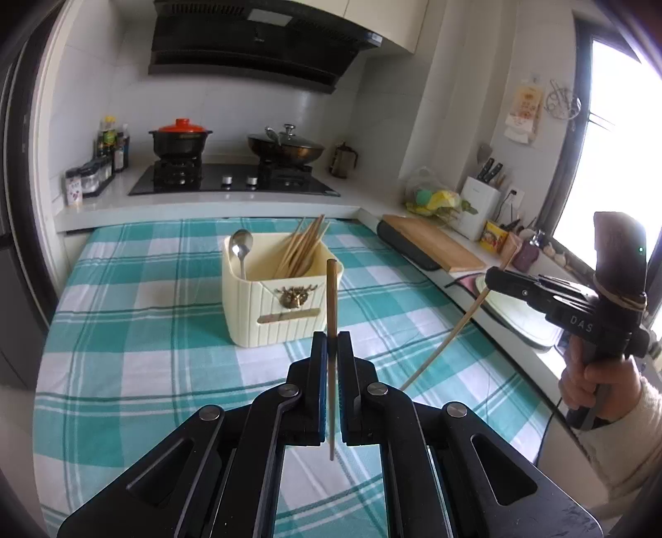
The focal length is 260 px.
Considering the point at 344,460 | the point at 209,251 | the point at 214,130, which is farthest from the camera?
the point at 214,130

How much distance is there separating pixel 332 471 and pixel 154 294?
40.5 cm

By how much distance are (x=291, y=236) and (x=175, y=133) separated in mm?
632

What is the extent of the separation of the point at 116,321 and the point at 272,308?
0.913 feet

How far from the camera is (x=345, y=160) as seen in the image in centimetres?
123.8

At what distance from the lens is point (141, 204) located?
0.539 m

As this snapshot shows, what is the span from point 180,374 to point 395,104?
1232mm

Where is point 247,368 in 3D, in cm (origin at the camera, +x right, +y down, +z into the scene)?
(-11.4, 13.2, 33.0)

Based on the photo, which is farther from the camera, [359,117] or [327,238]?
[359,117]

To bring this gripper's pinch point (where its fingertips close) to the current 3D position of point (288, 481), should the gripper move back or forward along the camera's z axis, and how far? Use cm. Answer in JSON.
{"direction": "forward", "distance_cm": 8.1}

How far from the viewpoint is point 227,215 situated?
682 millimetres

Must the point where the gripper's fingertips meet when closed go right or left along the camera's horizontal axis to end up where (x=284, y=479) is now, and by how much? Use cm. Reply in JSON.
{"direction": "left", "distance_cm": 4.9}

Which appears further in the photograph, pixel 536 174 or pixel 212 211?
pixel 536 174

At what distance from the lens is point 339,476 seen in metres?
0.228

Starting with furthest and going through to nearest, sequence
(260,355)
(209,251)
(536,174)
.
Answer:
(536,174)
(209,251)
(260,355)

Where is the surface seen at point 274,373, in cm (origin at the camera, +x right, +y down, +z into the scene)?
(-7.6, 14.0, 33.5)

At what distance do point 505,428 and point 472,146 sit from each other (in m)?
1.032

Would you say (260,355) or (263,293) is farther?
(260,355)

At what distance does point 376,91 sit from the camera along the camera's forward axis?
1030mm

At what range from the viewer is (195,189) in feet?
2.255

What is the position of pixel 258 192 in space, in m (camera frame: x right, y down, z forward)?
(-0.229, -0.265, 0.781)

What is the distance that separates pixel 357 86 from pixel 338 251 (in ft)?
3.539

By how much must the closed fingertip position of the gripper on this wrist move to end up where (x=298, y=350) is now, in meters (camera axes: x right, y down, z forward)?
(-0.046, 0.084, 0.252)

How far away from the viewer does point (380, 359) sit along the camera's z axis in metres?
0.403

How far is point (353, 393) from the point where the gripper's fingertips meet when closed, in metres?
0.053

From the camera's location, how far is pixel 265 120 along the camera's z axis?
1.056m

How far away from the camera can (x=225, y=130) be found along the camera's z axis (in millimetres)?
998
